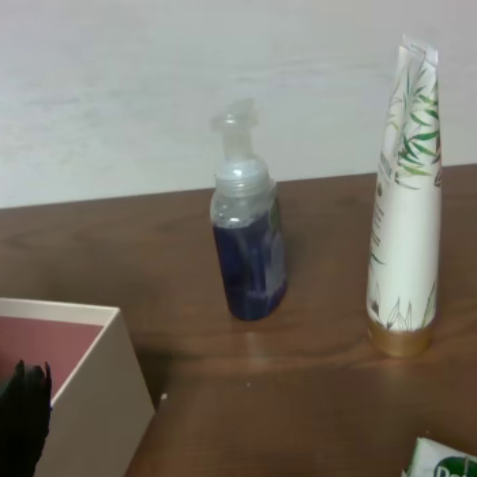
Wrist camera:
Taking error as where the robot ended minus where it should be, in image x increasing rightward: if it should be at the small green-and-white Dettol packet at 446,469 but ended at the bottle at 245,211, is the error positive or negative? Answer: negative
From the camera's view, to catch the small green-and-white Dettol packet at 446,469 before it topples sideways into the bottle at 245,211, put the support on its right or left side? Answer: left
